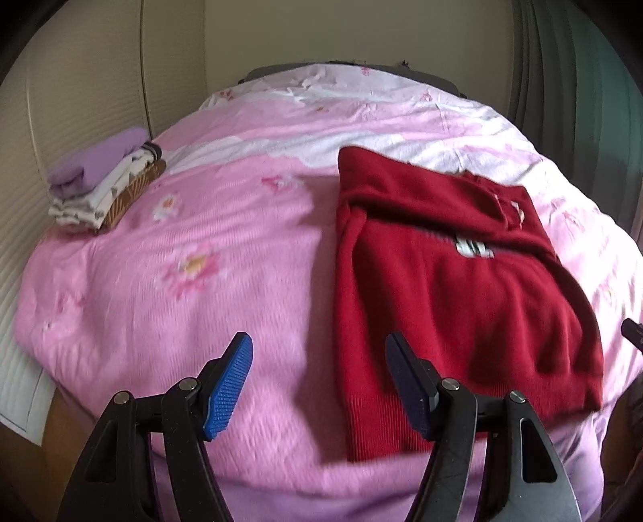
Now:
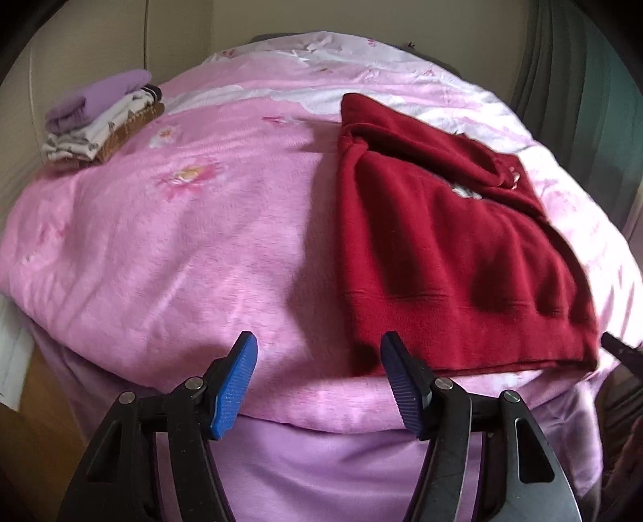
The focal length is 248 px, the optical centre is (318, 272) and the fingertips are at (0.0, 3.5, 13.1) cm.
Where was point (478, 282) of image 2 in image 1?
[474, 364]
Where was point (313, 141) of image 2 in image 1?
[312, 209]
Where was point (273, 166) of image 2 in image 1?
[272, 254]
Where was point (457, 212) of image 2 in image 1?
[458, 284]
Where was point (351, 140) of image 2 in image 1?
[348, 213]
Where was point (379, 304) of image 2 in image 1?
[375, 406]
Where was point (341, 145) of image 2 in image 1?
[339, 219]
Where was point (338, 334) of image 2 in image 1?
[339, 429]
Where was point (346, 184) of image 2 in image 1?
[343, 281]
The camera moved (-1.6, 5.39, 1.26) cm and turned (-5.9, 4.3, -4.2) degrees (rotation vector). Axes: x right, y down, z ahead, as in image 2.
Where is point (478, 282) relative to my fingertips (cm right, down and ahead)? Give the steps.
In image 1: (474, 364)
Lens distortion: too large to triangulate
Depth ≈ 16.6 cm
Right of the camera ≈ 12.6 cm
Down from the camera ≈ 0.8 cm
Offset = (right, down, depth) − fingertips = (12.6, 0.8, 16.6) − (0.0, 3.5, 13.1) = (12.6, -2.7, 3.5) cm
Is that point where the fingertips would close? no
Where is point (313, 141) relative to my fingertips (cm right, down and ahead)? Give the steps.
In image 1: (312, 209)
Lens distortion: too large to triangulate
Depth ≈ 27.6 cm
Right of the camera ≈ -0.6 cm
Down from the camera ≈ -16.2 cm
Offset = (right, down, depth) − fingertips = (-0.6, -16.2, 27.6) − (0.0, 3.5, 13.1) = (-0.6, -19.7, 14.5) cm
Is that point where the fingertips would close? no
